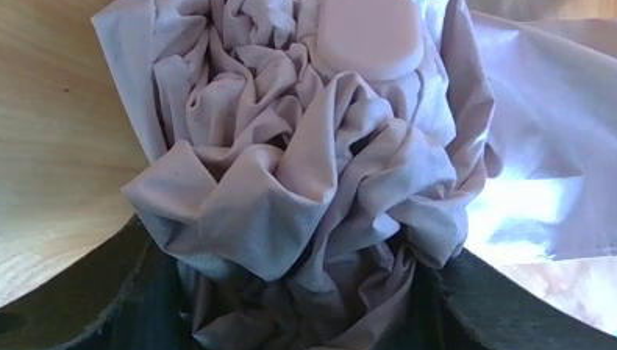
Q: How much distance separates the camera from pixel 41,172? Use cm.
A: 12.8 centimetres
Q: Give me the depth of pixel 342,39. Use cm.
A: 9.7 centimetres
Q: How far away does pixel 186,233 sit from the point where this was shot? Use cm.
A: 9.7 centimetres
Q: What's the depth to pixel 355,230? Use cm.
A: 9.9 centimetres
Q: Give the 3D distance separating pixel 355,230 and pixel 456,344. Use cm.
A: 2.9 centimetres
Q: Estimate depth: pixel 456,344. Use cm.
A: 7.2 centimetres
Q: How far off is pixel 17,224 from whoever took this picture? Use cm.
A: 13.4 centimetres
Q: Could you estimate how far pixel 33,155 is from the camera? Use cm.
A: 12.4 centimetres
